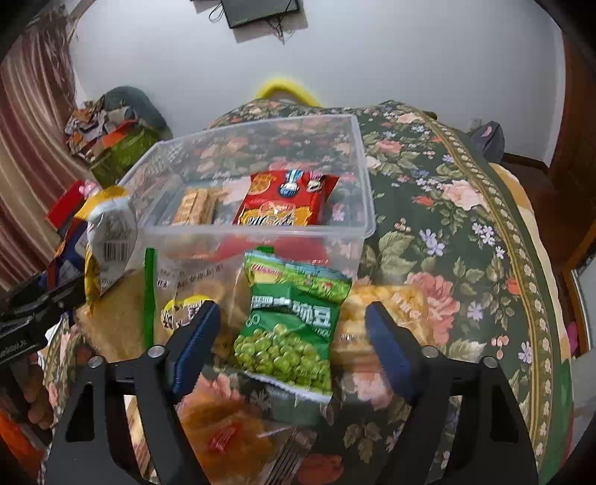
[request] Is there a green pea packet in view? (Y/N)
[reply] Y.
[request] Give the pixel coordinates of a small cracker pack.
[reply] <196, 205>
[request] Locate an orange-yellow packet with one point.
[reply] <411, 308>
